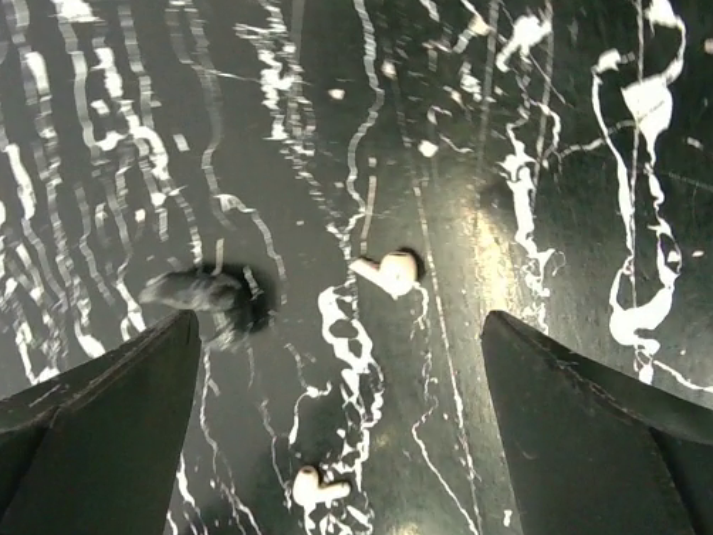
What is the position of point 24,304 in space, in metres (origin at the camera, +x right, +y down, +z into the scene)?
(-0.258, 0.029, 0.425)

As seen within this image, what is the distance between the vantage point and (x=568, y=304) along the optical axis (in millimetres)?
213

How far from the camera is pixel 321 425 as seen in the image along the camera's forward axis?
29.5cm

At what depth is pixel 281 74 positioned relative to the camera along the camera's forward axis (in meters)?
0.253

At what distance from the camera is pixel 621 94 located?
18.6cm

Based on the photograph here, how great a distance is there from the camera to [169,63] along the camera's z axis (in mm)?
287

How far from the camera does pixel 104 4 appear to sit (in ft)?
0.987

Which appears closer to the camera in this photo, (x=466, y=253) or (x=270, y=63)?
(x=466, y=253)

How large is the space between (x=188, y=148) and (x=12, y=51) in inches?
6.66

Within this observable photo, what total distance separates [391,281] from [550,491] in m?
0.140

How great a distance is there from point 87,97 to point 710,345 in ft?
1.114

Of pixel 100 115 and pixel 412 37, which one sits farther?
pixel 100 115

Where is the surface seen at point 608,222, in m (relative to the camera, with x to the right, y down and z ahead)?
(0.090, -0.016, 0.199)

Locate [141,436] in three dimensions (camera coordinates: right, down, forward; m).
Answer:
(-0.041, 0.032, 0.106)

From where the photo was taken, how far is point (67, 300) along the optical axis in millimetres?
392

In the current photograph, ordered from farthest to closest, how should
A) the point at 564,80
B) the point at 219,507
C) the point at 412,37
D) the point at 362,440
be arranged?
the point at 219,507, the point at 362,440, the point at 412,37, the point at 564,80

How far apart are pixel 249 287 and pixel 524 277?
0.145m

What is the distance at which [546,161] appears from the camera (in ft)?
0.670

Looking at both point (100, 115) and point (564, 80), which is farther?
point (100, 115)

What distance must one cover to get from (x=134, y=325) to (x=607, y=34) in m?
0.309

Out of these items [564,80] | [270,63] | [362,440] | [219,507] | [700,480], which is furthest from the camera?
[219,507]

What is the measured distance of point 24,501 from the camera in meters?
0.068

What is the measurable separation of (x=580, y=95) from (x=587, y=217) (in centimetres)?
4.3
